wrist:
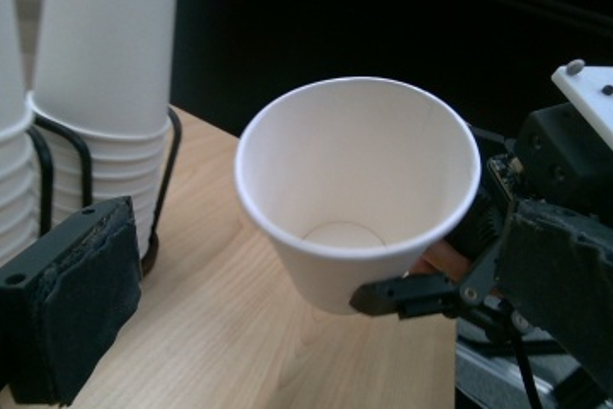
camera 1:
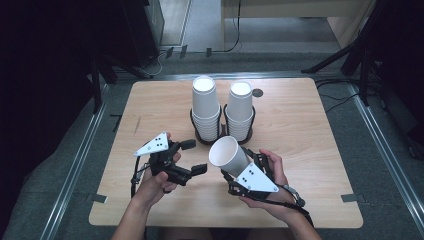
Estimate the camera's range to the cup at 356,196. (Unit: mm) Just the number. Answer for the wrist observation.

192

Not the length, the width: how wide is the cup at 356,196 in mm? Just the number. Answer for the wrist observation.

89

